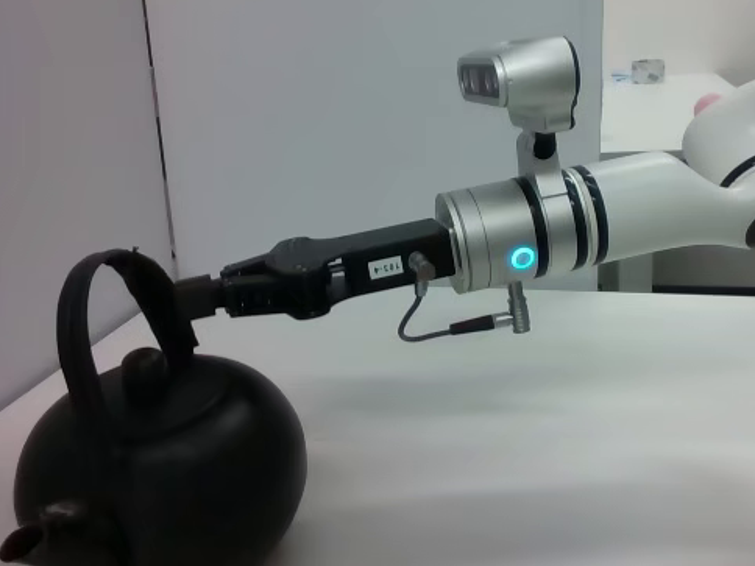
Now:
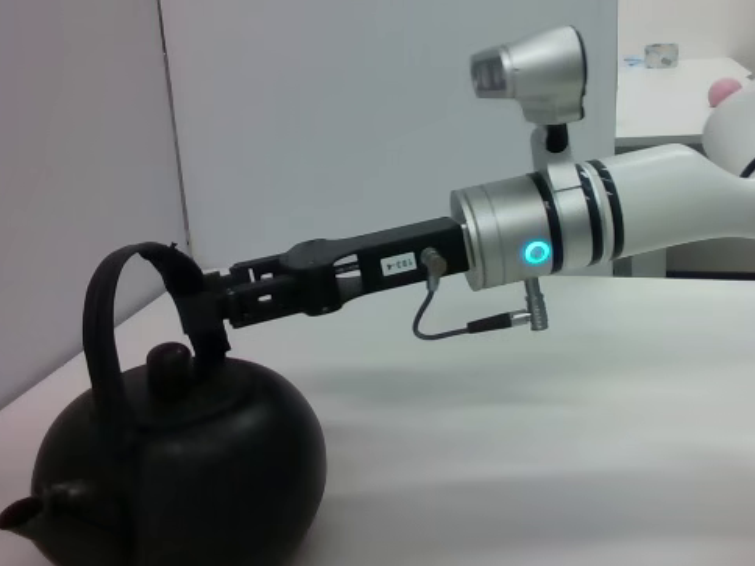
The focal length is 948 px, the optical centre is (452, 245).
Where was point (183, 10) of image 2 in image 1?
[172, 18]
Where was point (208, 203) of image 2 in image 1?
[194, 212]
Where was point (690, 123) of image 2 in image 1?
[674, 140]
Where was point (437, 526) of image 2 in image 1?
[423, 536]
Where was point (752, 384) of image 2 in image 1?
[738, 396]
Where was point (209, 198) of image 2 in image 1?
[196, 207]
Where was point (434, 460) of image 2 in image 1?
[420, 471]
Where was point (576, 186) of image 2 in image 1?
[562, 193]
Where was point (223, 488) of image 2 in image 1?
[208, 497]
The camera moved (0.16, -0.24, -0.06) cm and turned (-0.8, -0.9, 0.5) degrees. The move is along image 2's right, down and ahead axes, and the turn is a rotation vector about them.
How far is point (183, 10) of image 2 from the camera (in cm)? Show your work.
Same point in image 1: (172, 18)
Lens distortion: small
Corrected for the turn = (172, 18) rotated by (0.8, 0.9, -0.5) degrees = (185, 7)
Shift in y = 7 - 10 = -3 px, too small to triangulate
Depth: about 84.6 cm
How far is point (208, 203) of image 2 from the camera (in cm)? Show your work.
Same point in image 1: (194, 212)
Lens distortion: small
Corrected for the turn = (194, 212) rotated by (0.8, 0.9, -0.5) degrees = (209, 201)
Shift in y = 201 - 203 = -2 px, too small to triangulate
Depth: about 90.6 cm
